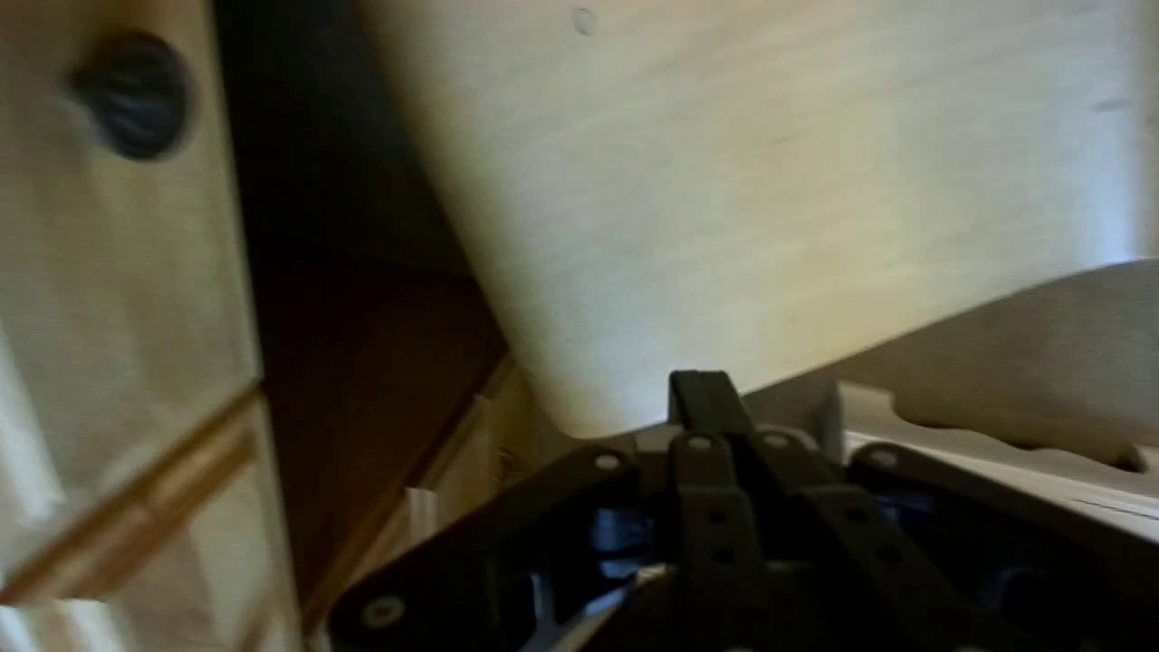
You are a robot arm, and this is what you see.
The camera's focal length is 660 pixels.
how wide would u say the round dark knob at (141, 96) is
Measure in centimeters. Roughly 2.7 centimeters.
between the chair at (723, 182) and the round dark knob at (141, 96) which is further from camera The chair.
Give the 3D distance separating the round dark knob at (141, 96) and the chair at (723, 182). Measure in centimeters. Roughly 30.6 centimeters.
